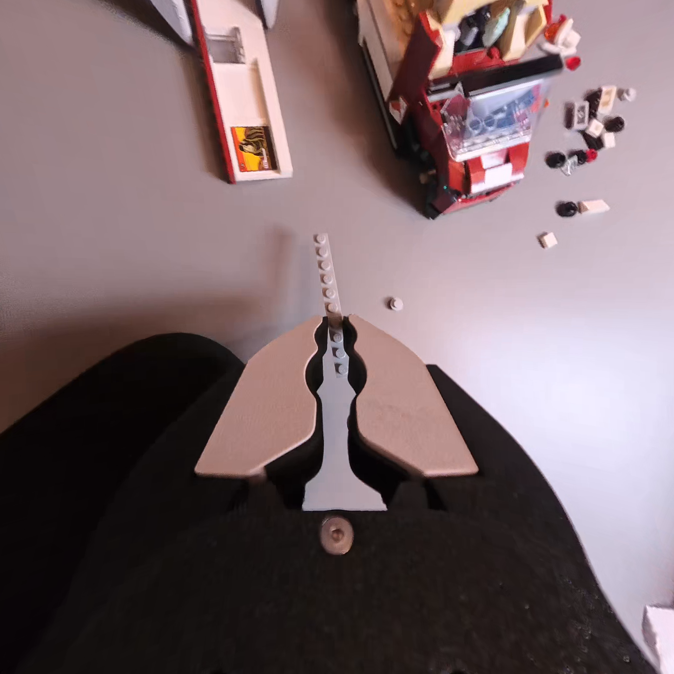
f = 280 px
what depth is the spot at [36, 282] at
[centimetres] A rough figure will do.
15 centimeters
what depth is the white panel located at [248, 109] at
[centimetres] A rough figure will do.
16 centimeters
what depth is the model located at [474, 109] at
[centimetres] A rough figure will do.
13 centimeters
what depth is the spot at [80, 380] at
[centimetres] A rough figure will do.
14 centimeters
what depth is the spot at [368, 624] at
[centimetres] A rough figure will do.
4 centimeters
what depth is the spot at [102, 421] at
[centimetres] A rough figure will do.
14 centimeters
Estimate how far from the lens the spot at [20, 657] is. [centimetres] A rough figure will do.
14 centimeters
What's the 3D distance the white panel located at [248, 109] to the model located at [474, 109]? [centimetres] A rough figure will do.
12 centimeters
